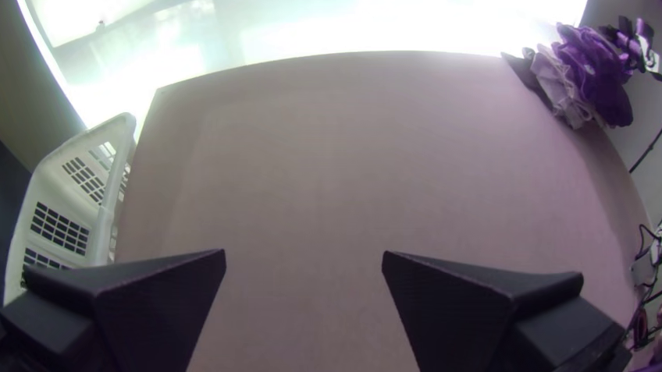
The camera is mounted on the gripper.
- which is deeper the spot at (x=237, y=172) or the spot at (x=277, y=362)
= spot at (x=237, y=172)
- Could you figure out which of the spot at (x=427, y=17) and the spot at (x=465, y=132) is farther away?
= spot at (x=427, y=17)
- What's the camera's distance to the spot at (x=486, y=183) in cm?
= 35.3
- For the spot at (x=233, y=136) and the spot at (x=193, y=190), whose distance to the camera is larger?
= spot at (x=233, y=136)
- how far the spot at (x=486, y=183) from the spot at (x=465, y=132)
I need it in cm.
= 10.3
